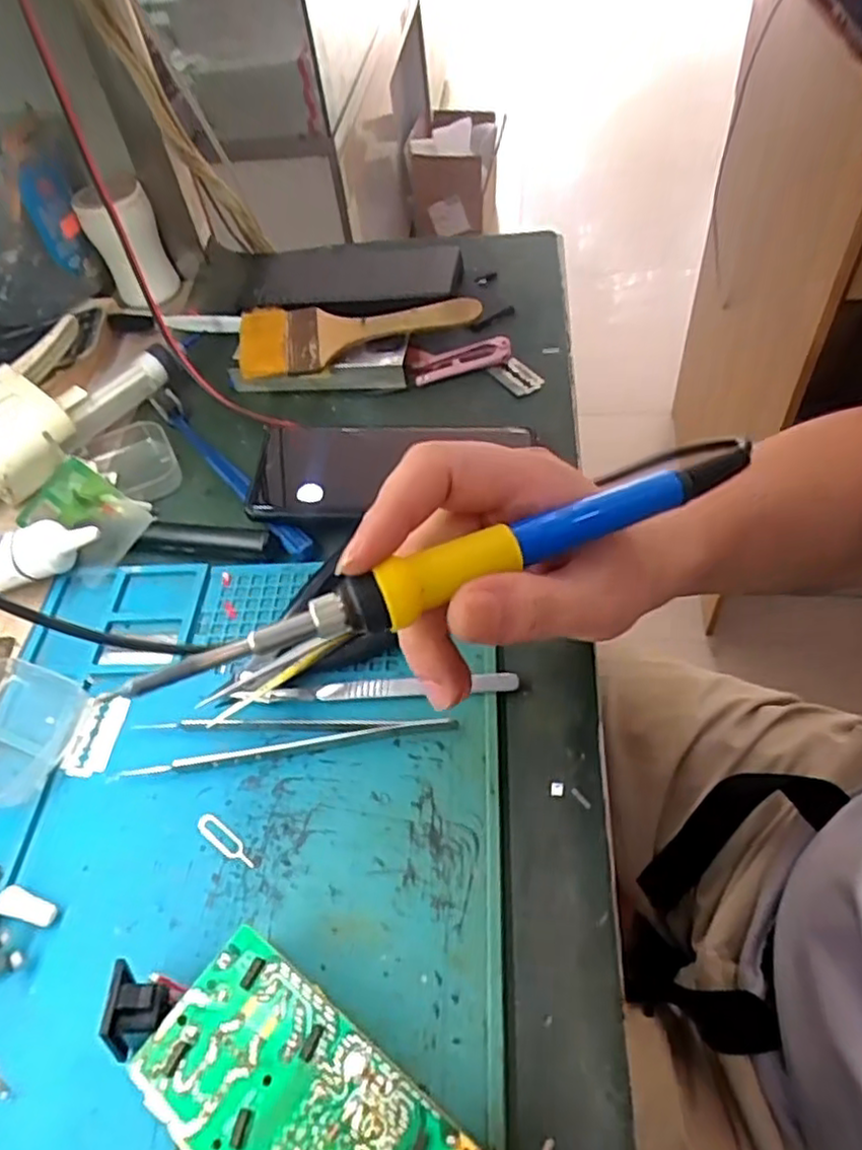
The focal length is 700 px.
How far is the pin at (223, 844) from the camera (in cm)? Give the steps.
Opposite edges: (199, 817), (254, 869)
Actual span across the line of sight ≈ 3.2 cm
Apparent span = √((254 - 199)² + (869 - 817)²) = 76 px
Depth = focal length × actual span / apparent span = 700 × 3.2 / 76 = 29.5 cm
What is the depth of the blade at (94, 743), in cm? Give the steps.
Opposite edges: (116, 698), (83, 778)
Actual span across the line of sight ≈ 4.2 cm
Apparent span = √((116 - 83)² + (778 - 698)²) = 87 px
Depth = focal length × actual span / apparent span = 700 × 4.2 / 87 = 33.8 cm
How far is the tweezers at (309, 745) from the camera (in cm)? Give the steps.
Opposite edges: (121, 773), (455, 720)
Actual span across the line of sight ≈ 15.6 cm
Apparent span = √((455 - 121)² + (773 - 720)²) = 338 px
Depth = focal length × actual span / apparent span = 700 × 15.6 / 338 = 32.3 cm
